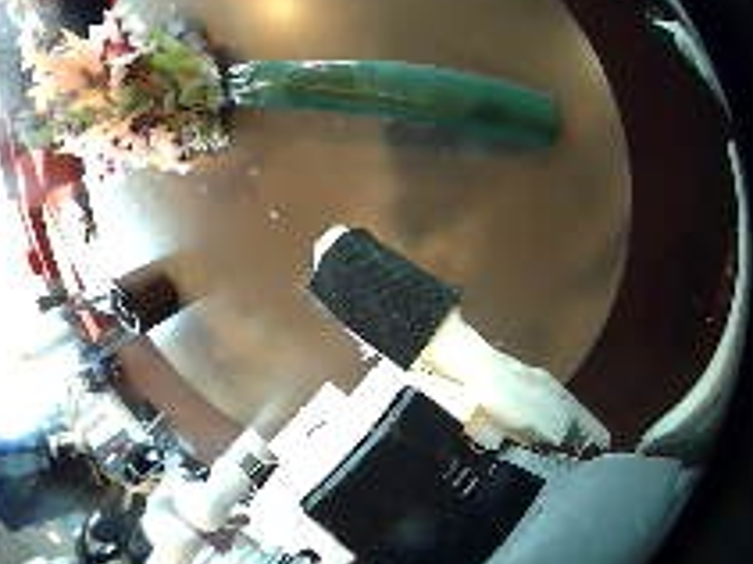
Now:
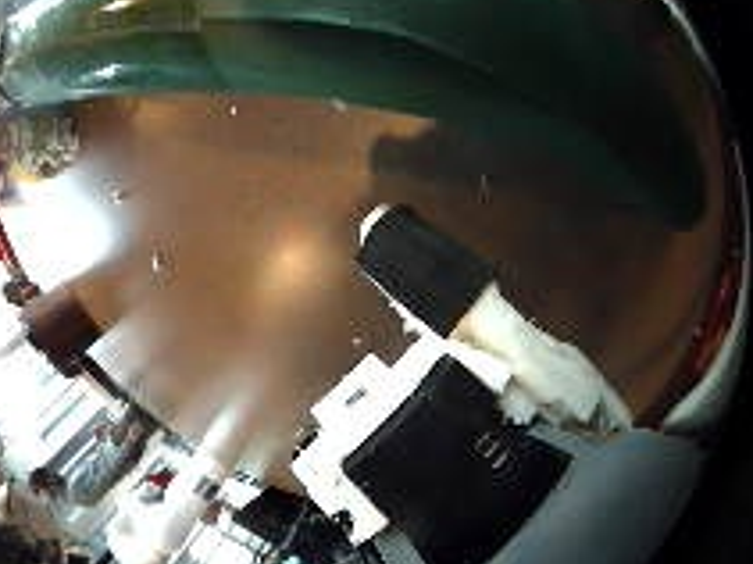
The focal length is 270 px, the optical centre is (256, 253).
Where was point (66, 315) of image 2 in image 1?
[151, 289]
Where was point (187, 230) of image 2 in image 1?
[306, 185]
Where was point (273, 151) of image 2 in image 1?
[359, 140]
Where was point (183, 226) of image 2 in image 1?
[304, 183]
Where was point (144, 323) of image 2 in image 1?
[246, 270]
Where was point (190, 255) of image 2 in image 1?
[305, 201]
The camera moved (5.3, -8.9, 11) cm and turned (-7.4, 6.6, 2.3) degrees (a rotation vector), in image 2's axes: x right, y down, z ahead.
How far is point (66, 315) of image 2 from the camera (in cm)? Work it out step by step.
Same point in image 1: (151, 289)
Lens distortion: too large to triangulate
Depth by eye: about 34.9 cm
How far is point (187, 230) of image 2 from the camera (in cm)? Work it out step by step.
Same point in image 1: (306, 185)
Lens distortion: small
Corrected for the turn = (306, 185) rotated by (7.4, -6.6, -2.3) degrees = (272, 146)
Shift in x = 272 - 187 = 85 px
Pixels from centre = 272 - 256 = 16 px
Depth = (focal length * move right - pixels from centre * move ahead) / shift = (270 * 5.3 - 16 * 11) / 85 = (1431 - 176) / 85 = 1255 / 85 = 14.8 cm
